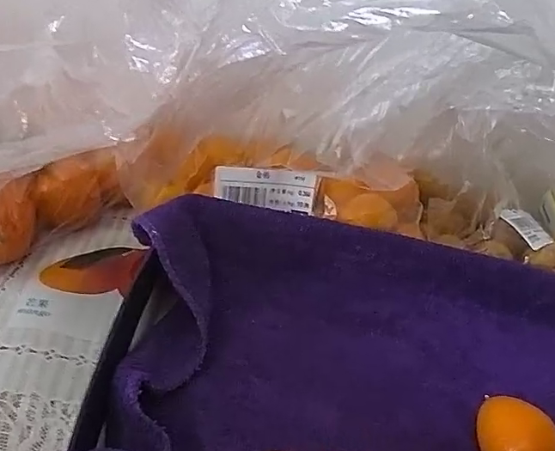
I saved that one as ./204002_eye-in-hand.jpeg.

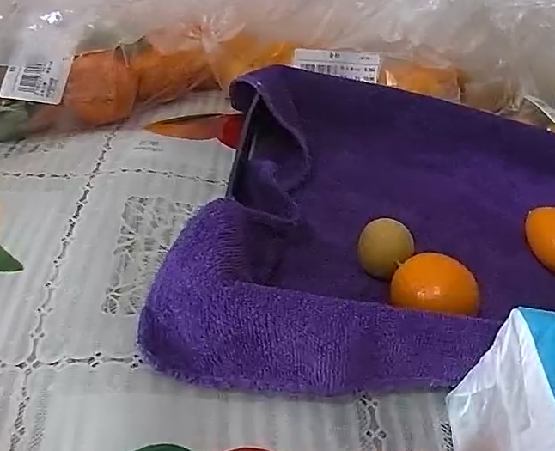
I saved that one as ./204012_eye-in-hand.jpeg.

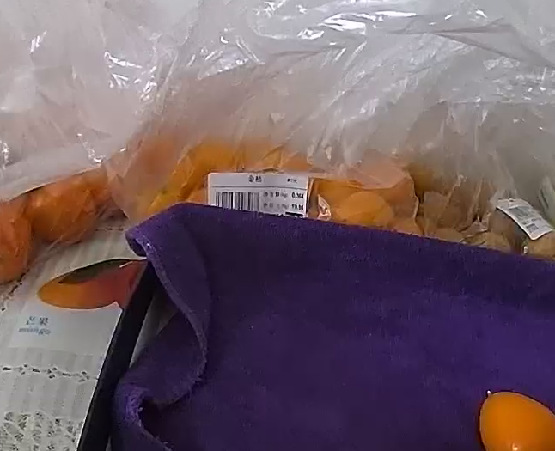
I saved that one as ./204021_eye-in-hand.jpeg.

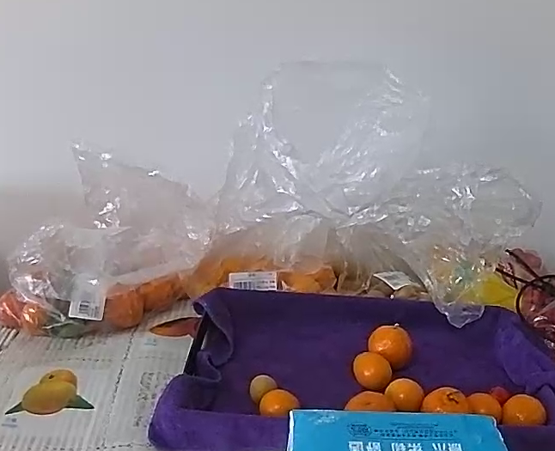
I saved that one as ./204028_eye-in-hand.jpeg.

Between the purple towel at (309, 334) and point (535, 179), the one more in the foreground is the purple towel at (309, 334).
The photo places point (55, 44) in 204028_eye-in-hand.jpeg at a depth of 59.5 centimetres.
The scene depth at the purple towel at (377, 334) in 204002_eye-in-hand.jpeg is 24.9 centimetres.
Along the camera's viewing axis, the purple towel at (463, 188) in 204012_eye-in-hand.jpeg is 29.9 centimetres out.
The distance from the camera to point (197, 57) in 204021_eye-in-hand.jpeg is 17.1 centimetres.
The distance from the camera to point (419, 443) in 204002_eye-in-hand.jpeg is 19.6 centimetres.
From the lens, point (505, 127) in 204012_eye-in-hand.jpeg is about 32.6 centimetres away.
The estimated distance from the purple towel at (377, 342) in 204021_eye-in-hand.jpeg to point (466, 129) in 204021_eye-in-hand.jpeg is 11.6 centimetres.
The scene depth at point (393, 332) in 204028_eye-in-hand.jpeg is 48.9 centimetres.
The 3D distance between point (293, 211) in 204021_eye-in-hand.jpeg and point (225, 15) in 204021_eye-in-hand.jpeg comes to 13.2 centimetres.
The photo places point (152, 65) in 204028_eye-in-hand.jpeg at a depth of 61.3 centimetres.
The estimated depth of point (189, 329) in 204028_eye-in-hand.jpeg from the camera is 55.7 centimetres.
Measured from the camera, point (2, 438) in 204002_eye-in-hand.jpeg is 17.3 centimetres away.
